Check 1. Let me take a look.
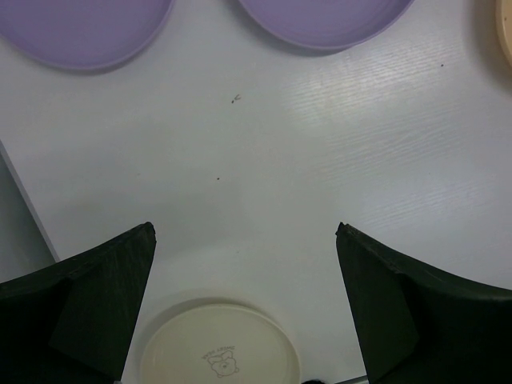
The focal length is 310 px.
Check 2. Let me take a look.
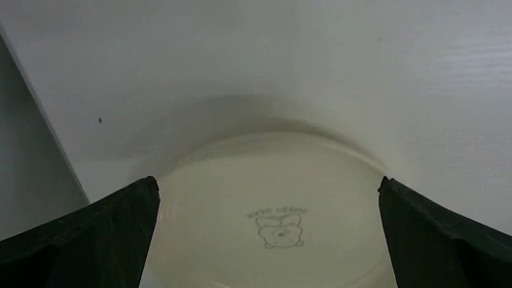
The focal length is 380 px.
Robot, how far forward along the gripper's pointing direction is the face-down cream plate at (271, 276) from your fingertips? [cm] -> 3.5 centimeters.
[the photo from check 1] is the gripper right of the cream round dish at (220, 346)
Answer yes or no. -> Yes.
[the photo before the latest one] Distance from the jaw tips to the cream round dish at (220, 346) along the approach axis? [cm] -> 2.4 centimeters.
